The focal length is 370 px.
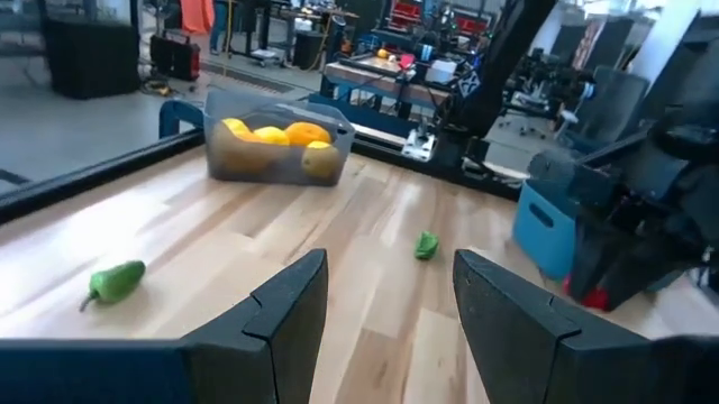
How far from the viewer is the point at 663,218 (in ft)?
0.836

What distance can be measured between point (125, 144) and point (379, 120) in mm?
1919

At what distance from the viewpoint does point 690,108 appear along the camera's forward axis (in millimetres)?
239

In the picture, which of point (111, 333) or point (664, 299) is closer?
point (111, 333)

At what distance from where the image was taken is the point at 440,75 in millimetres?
1695

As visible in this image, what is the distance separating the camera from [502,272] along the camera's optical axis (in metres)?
0.088

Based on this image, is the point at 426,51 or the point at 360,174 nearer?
the point at 360,174

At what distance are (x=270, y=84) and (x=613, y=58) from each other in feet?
12.630

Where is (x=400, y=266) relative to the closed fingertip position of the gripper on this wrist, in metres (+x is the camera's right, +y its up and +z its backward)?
(0.031, -0.046, -0.278)

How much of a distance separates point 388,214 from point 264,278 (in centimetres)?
20.7

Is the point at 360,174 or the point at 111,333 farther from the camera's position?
the point at 360,174

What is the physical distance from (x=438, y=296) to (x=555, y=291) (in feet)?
0.494

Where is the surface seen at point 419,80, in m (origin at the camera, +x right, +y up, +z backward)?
(0.263, 0.569, -1.655)

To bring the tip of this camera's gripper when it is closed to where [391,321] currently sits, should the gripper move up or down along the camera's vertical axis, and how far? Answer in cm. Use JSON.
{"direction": "down", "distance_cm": 8.1}

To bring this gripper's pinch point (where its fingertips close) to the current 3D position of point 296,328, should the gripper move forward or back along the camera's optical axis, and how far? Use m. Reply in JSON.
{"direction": "back", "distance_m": 0.039}

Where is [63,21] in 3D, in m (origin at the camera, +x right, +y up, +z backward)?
(-2.259, 1.388, -2.728)

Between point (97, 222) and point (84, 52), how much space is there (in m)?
3.420

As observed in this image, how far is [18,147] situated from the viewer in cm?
211.3

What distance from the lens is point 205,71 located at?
14.401 ft

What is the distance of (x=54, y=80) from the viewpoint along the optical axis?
2954mm

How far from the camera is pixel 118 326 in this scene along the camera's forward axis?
0.251 m

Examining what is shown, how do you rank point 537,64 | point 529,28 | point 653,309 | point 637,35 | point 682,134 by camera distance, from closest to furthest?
point 682,134, point 653,309, point 529,28, point 537,64, point 637,35

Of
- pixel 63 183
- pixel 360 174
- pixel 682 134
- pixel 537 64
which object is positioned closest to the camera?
pixel 682 134

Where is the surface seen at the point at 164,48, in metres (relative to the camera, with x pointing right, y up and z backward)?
(-2.080, 1.649, -3.803)

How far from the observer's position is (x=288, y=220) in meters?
0.420

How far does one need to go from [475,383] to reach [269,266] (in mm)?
201

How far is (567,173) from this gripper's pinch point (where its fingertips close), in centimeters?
19.3
